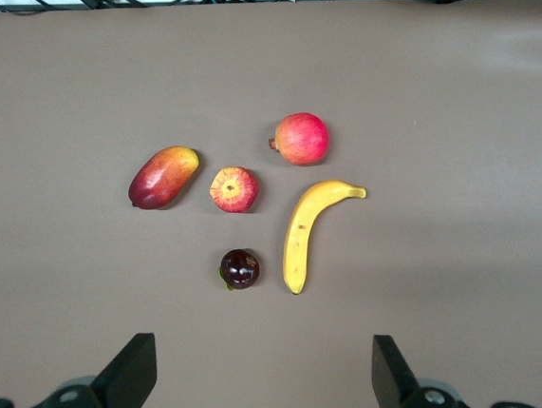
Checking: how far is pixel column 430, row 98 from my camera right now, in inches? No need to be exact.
22 in, roughly.
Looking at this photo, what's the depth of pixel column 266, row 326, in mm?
Approximately 589 mm.
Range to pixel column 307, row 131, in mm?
About 513 mm from the camera.
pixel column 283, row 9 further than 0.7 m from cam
No.
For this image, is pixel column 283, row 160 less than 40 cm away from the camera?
No.
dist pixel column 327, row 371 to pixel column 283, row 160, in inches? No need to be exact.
Somewhere around 14 in.
